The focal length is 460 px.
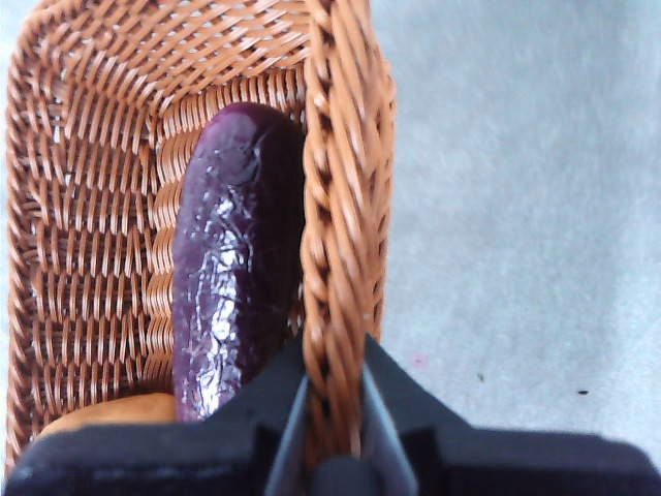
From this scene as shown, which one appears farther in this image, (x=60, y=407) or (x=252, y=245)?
(x=60, y=407)

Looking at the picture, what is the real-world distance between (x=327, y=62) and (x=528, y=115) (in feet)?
0.710

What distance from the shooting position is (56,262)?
22.8cm

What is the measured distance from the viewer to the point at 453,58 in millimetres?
312

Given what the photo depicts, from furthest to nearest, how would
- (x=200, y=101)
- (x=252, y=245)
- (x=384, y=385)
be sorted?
(x=200, y=101) → (x=252, y=245) → (x=384, y=385)

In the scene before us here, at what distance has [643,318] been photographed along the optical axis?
0.250m

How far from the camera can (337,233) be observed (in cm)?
10.6

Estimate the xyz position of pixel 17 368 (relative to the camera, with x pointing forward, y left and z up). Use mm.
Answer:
(214, 148, -56)

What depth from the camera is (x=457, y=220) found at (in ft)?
0.970

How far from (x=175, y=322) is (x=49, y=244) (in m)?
0.101

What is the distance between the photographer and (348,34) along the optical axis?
11.0cm

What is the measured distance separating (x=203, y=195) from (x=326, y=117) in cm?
7.2

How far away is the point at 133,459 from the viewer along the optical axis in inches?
2.11

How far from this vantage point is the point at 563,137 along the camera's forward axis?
27.7 cm

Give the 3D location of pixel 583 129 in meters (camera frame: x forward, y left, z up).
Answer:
(0.274, -0.143, 0.068)

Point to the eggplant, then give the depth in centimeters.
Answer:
[228,249], 15.7 centimeters

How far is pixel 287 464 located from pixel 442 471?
3.4 centimetres

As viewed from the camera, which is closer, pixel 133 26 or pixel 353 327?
pixel 353 327
